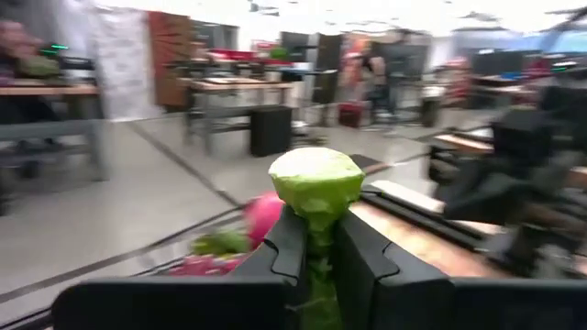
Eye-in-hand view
* **d(the surface at 329,181, the surface at 381,77):** 18.1ft
* **depth to the surface at 436,17:** 15.8ft
* **Euclidean distance the surface at 446,83 to the surface at 144,236:** 16.8ft
* **distance from camera to the surface at 329,181:** 0.3ft
* **the surface at 381,77 camera distance:** 17.0ft
* **the surface at 144,236 z-depth:** 6.5ft
* **true distance the surface at 436,17 to the surface at 469,65:** 3.2ft
